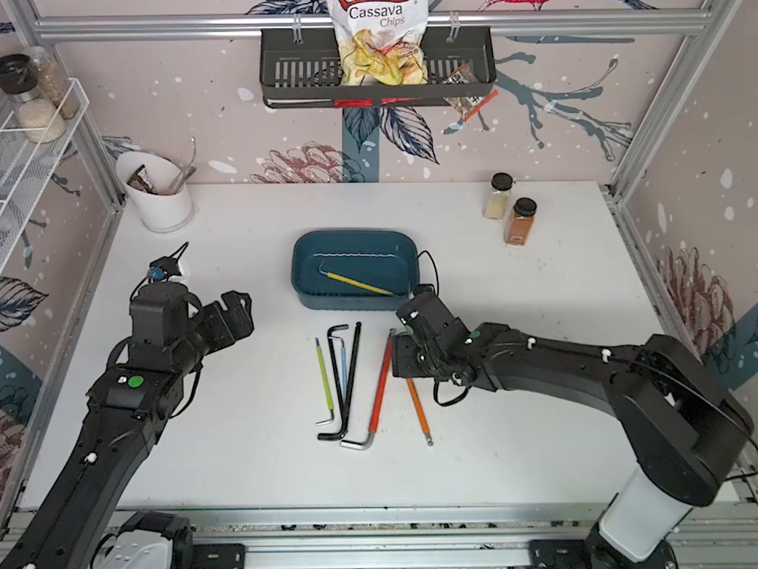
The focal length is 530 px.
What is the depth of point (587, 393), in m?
0.535
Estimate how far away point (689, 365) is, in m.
0.498
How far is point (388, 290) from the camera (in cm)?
104.9
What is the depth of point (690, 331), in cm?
104.0
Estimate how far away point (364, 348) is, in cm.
98.1
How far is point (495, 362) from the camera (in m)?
0.630
